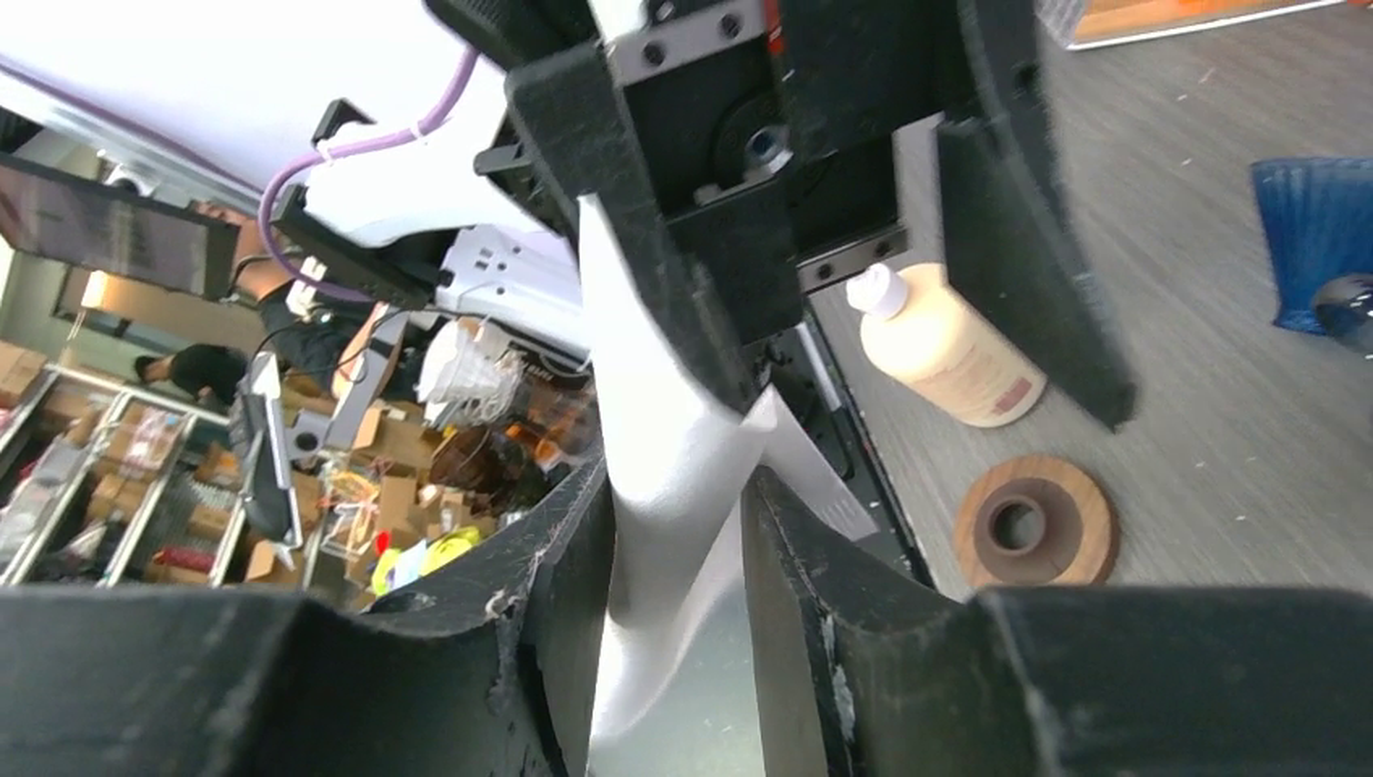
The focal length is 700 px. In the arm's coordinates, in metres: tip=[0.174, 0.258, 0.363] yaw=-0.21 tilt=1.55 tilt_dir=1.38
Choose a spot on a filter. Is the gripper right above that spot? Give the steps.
Filter: at (664, 486)
Spot straight below the gripper: (1231, 725)
Gap right in the image ≈ 0.012 m (as if seen from straight overhead; perspective puts the point's pixel left of the landing spot)
Gap up in the image ≈ -0.015 m (as if seen from straight overhead; perspective puts the point's pixel above the landing spot)
Image right, in the arm's axes = (cos(yaw), sin(yaw)) = (cos(-0.21), sin(-0.21)) = (0.978, -0.208)
Image up, in the arm's axes = (-sin(yaw), cos(yaw)) = (0.208, 0.978)
Move = gap right × image right + gap up × image up = 0.012 × (0.978, -0.208) + (-0.015) × (0.208, 0.978) = (0.009, -0.017) m
Target = tip + move = (0.174, 0.258) + (0.009, -0.017) = (0.183, 0.241) m
Distance to move = √(0.009² + (-0.017)²) = 0.019 m
Lined up (within 0.02 m)? 0.019 < 0.02, so yes
